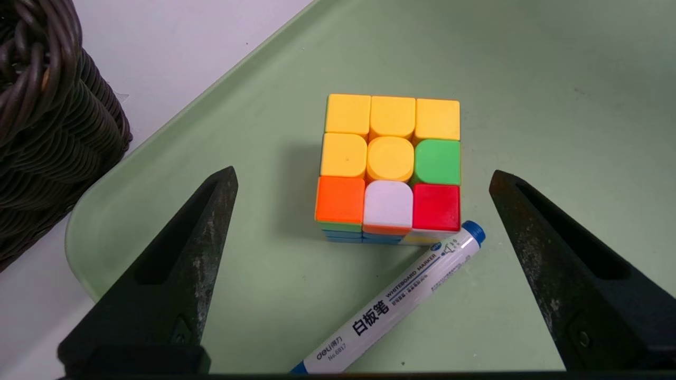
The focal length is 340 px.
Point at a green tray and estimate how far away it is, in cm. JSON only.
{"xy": [528, 79], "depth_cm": 20.3}
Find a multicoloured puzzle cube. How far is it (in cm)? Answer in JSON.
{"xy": [388, 163], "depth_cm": 13.5}
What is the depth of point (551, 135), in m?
0.193
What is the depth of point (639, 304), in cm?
6.9
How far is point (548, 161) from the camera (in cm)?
18.9
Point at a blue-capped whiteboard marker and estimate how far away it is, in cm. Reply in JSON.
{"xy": [393, 303], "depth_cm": 15.8}
